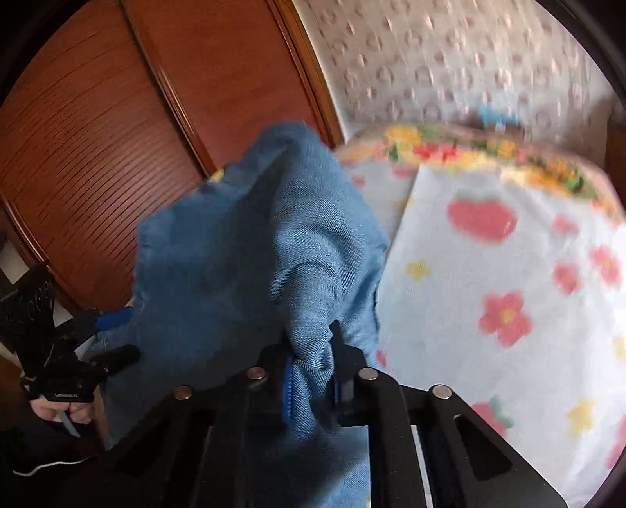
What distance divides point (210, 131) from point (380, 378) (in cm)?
92.0

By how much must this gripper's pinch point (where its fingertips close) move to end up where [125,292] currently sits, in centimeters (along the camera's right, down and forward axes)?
(-63.1, 4.3, 52.8)

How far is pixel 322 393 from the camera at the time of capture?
88 mm

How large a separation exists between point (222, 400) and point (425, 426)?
2.63 inches

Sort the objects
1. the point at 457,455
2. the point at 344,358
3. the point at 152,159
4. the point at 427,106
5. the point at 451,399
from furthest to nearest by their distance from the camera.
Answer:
the point at 427,106
the point at 152,159
the point at 344,358
the point at 451,399
the point at 457,455

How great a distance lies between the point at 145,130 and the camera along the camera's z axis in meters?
0.57

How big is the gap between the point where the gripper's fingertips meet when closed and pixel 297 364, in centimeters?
3.8

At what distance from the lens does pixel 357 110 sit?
185.0 cm

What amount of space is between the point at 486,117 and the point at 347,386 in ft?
6.51

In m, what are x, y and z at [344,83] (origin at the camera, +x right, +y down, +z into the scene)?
(0.300, -1.651, 1.695)

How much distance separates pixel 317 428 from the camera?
0.08 metres

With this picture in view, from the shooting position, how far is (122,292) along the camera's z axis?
0.65 meters

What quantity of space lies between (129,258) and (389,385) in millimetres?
855

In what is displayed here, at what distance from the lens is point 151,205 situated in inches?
26.43

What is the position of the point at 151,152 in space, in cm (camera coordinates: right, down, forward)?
(-52.3, -38.5, 61.6)

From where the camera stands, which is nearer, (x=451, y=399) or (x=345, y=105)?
(x=451, y=399)

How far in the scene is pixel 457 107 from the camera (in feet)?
4.21

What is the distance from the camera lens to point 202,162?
74.5 cm

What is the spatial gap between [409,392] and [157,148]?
2.932 feet

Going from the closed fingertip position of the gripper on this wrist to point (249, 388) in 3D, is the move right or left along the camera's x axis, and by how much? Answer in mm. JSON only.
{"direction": "left", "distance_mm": 21}

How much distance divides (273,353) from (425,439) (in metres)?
0.07

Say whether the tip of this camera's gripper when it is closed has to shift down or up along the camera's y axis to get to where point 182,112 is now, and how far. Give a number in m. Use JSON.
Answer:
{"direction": "up", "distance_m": 0.571}

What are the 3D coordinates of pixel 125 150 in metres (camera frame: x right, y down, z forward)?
(-0.588, -0.379, 0.544)

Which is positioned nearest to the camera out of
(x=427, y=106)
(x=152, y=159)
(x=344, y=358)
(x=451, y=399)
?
(x=451, y=399)

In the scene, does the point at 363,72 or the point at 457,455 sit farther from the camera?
the point at 363,72

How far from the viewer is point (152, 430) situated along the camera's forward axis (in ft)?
0.16

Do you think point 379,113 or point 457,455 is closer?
point 457,455
